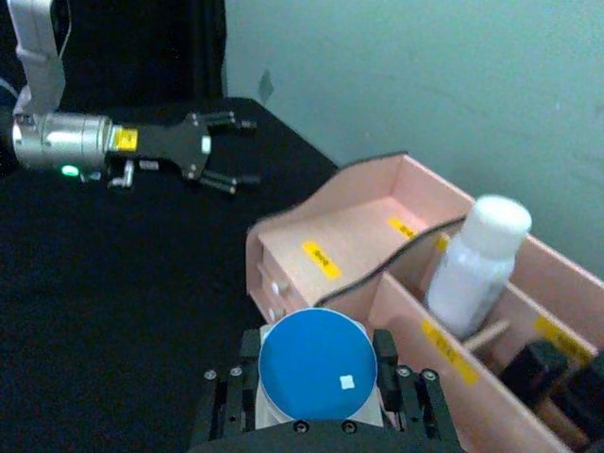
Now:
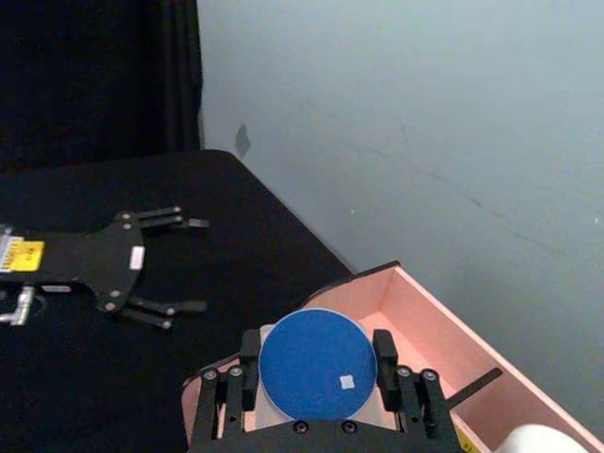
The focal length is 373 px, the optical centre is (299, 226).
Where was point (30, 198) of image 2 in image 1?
hidden
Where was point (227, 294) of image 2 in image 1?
[263, 203]
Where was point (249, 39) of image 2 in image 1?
out of view
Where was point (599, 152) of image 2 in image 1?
[560, 48]
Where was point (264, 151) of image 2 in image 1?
[286, 93]
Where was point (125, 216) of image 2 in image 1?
[194, 116]
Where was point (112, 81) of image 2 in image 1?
[145, 35]
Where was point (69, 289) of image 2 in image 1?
[158, 167]
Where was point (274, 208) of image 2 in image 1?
[296, 142]
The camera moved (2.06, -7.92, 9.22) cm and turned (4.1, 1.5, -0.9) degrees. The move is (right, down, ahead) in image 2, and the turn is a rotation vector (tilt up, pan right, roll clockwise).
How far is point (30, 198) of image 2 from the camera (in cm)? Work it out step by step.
Same point in image 1: hidden, so can't triangulate
Depth ≈ 58.0 cm
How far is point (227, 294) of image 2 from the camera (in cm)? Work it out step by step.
Same point in image 1: (263, 203)
Lens distortion: small
Without the rotation = (263, 203) rotated by (-4.1, -1.5, 0.9) degrees = (253, 229)
Disparity in y = 229 - 294 = -65 px
Pixels from centre = 229 - 226 = 3 px
Depth = (focal length × move down - pixels from centre × move ahead) / disparity = (373 × (-7.92) - 3 × 9.22) / (-65) = (-2954.16 - 27.66) / (-65) = -2981.82 / (-65) = 45.9 cm
